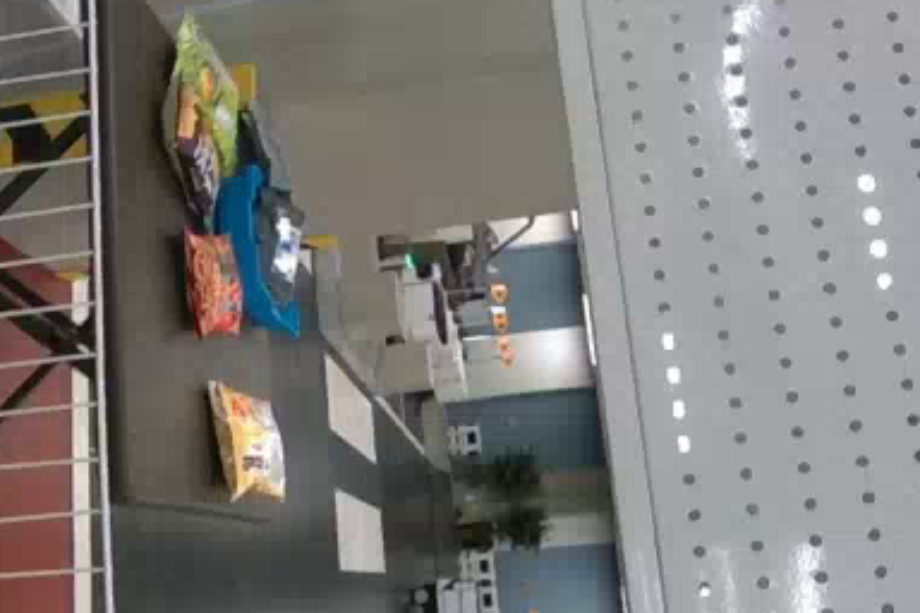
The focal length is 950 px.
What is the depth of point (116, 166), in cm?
127.0
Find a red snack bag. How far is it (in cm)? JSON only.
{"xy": [214, 290], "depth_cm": 149.3}
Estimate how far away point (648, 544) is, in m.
0.420
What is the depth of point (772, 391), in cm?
42.4
